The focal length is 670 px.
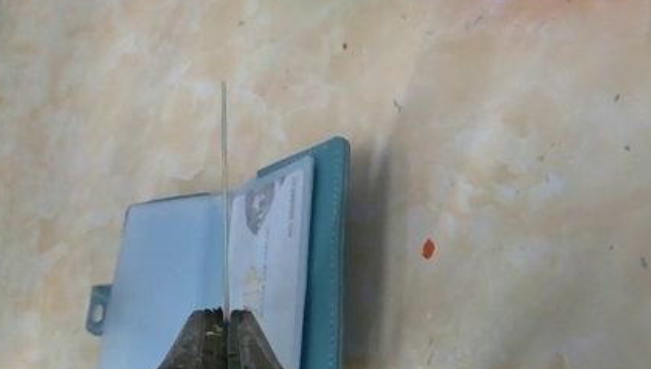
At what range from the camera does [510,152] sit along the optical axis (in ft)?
0.79

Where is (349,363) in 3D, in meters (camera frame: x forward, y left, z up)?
(0.254, -0.009, -0.068)

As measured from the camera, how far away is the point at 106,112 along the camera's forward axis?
43.9 centimetres

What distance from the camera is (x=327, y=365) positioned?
23.3cm

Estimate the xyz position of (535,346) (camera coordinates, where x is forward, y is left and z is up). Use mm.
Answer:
(214, -64, -51)

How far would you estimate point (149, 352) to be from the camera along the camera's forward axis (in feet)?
0.99

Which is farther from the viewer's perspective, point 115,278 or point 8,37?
point 8,37

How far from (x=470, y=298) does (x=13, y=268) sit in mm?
358

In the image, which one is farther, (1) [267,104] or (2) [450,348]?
(1) [267,104]

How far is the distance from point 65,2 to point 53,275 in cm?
24.7

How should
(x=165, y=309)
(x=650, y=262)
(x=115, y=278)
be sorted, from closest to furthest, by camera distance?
(x=650, y=262)
(x=165, y=309)
(x=115, y=278)

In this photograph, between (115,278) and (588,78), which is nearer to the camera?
(588,78)

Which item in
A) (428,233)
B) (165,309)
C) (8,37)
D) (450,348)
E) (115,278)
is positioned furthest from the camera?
(8,37)

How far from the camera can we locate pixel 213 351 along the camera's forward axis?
0.11 meters

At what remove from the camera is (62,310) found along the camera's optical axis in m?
0.40

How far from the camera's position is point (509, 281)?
22.6 centimetres

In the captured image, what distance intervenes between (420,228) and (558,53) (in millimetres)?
76

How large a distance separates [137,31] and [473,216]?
29.2 cm

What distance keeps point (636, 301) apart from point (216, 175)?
20.6 cm

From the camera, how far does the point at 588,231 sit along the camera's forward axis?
217 mm

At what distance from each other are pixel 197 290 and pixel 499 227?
0.14 metres

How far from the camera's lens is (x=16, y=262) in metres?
0.46

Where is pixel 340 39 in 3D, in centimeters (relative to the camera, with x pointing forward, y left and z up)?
(31.6, -0.6, 6.6)
